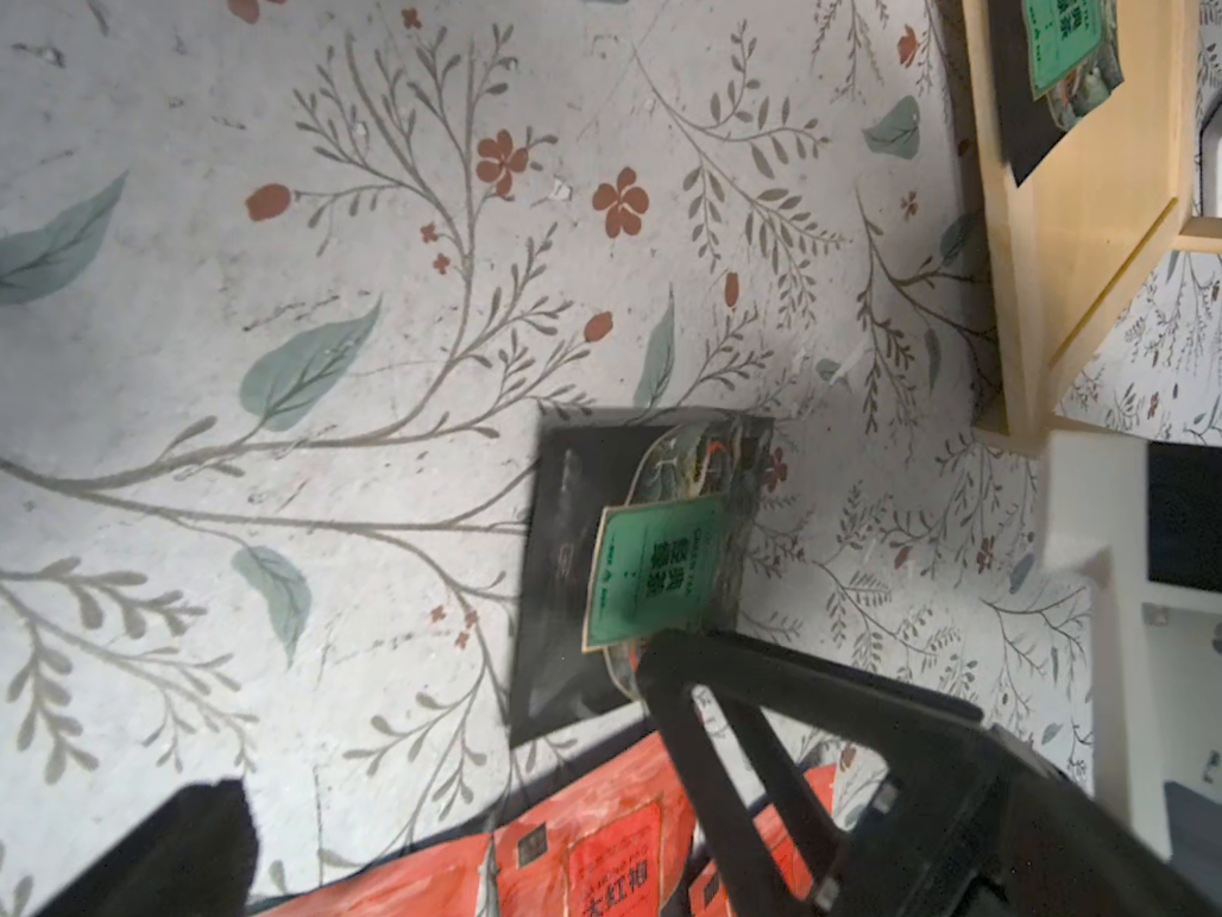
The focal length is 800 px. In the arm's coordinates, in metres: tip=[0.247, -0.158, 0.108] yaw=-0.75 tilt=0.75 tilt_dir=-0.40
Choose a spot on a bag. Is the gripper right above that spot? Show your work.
Bag: at (591, 858)
Where the gripper would land: (309, 545)
Gap right in the image ≈ 0.070 m
Gap up in the image ≈ -0.112 m
Image right, in the arm's axes = (cos(yaw), sin(yaw)) = (cos(-0.75), sin(-0.75)) = (0.732, -0.682)
Image up, in the arm's axes = (-sin(yaw), cos(yaw)) = (0.682, 0.732)
Move = gap right × image right + gap up × image up = 0.070 × (0.732, -0.682) + (-0.112) × (0.682, 0.732) = (-0.025, -0.130) m
Goal = tip + move = (0.247, -0.158) + (-0.025, -0.130) = (0.222, -0.288) m
Distance to move = √((-0.025)² + (-0.130)²) = 0.132 m
Lined up (within 0.02 m)? 0.132 ≥ 0.02, so no
